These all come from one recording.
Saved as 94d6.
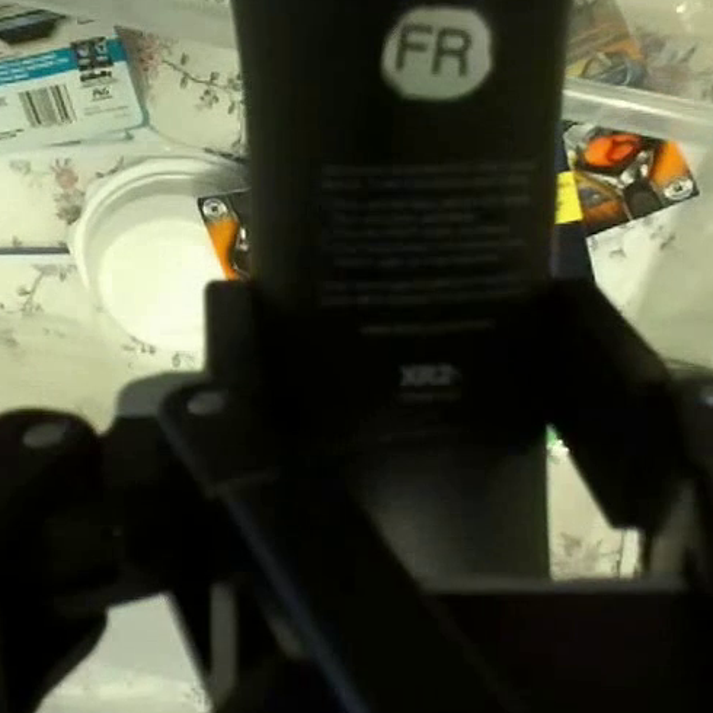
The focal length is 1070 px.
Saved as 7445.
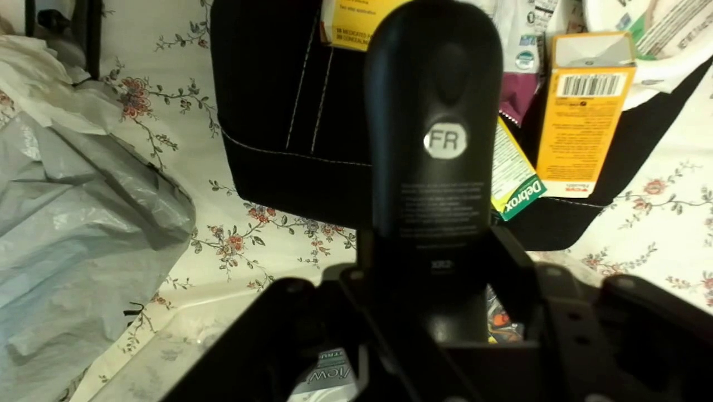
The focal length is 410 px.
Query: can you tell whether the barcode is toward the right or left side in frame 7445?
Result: right
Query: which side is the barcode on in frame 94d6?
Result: left
